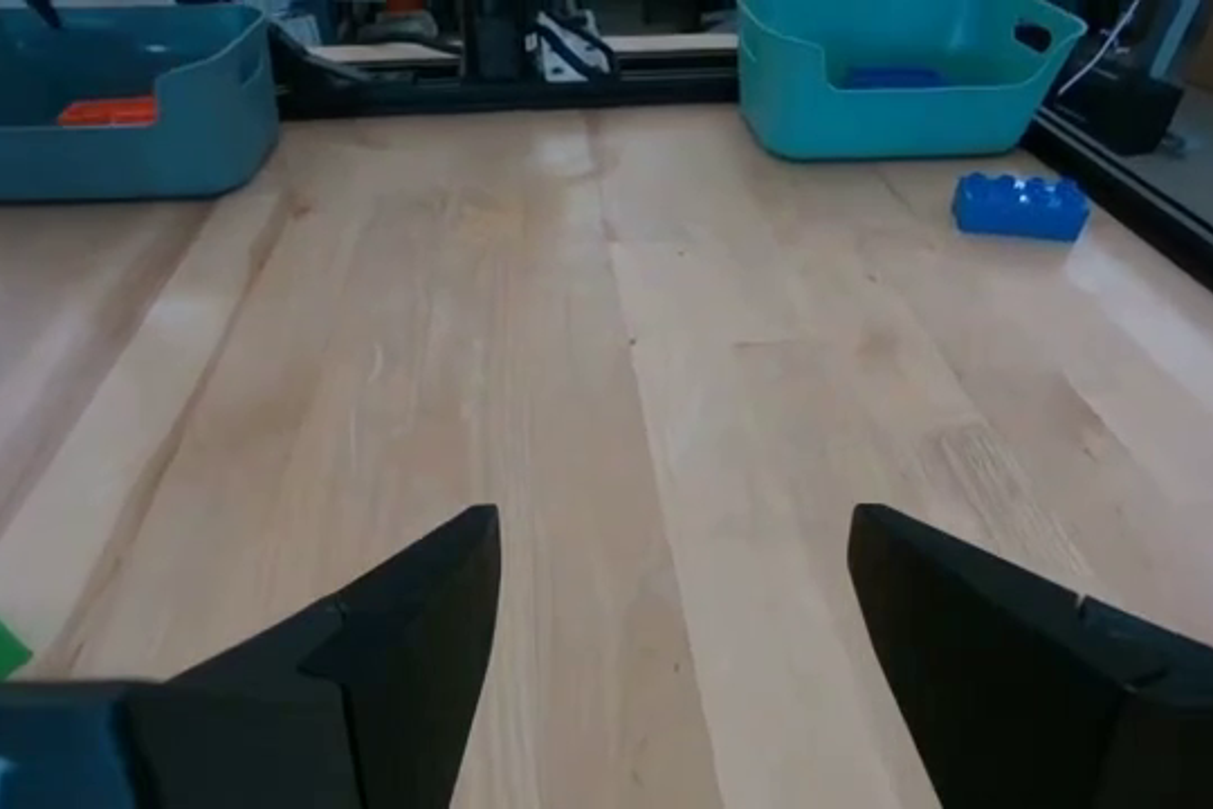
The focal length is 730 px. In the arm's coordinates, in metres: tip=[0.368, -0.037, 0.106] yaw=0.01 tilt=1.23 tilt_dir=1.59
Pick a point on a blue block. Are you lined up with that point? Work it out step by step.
Blue block: at (1002, 205)
Going straight down, the gripper lands: below the picture
Error right in the picture ≈ 0.200 m
Error up in the picture ≈ 0.299 m
Picture right, in the arm's axes = (cos(yaw), sin(yaw)) = (cos(0.01), sin(0.01)) = (1.000, 0.010)
Picture up, in the arm's axes = (-sin(yaw), cos(yaw)) = (-0.010, 1.000)
Move = error right * picture right + error up * picture up = 0.200 * (1.000, 0.010) + 0.299 * (-0.010, 1.000) = (0.197, 0.301) m
Target = tip + move = (0.368, -0.037) + (0.197, 0.301) = (0.565, 0.264) m
Length of the move = sqrt(0.197^2 + 0.301^2) = 0.360 m
Lined up (within 0.02 m)? 0.360 >= 0.02, so no
